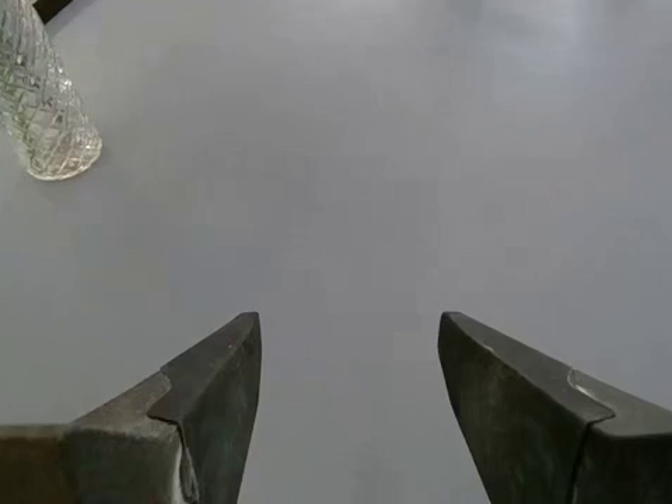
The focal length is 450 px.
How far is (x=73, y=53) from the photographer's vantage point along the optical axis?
1.295 feet

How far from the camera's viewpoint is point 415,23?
0.389m

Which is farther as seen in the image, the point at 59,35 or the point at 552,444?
the point at 59,35

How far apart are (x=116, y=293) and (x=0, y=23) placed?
0.521 ft

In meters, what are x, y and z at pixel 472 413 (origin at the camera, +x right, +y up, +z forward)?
(0.027, -0.032, 0.090)

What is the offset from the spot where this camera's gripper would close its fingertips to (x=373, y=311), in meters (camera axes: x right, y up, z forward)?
(0.016, -0.011, 0.131)

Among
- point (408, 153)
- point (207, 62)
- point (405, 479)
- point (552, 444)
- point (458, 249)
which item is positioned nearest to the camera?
point (552, 444)

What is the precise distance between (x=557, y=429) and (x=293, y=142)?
0.910ft

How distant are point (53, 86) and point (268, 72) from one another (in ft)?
0.514

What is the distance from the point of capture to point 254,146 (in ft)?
1.033

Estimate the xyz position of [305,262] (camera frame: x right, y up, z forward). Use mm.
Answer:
(-18, -6, 260)

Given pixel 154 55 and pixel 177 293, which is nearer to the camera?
pixel 177 293

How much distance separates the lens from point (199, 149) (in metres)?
0.317

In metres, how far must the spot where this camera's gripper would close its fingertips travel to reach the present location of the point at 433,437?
0.121

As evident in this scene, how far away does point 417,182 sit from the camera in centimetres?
28.9

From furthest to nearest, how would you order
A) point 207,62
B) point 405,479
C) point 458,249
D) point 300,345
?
point 207,62
point 458,249
point 300,345
point 405,479

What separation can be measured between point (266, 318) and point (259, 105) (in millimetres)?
177

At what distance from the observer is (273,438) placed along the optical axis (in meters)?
0.207

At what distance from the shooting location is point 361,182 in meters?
0.291

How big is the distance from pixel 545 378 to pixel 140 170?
300 millimetres

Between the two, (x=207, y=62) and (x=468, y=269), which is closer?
(x=468, y=269)

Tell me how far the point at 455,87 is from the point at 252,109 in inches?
5.93

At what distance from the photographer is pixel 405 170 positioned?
0.296m

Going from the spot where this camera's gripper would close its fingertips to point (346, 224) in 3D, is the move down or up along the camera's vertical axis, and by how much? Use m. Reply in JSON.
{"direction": "up", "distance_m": 0.036}

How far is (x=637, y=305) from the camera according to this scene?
0.236 metres

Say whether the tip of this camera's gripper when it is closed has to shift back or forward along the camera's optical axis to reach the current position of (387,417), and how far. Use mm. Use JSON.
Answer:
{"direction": "forward", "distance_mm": 100}

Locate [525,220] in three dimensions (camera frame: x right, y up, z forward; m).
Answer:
(0.109, 0.018, 0.269)
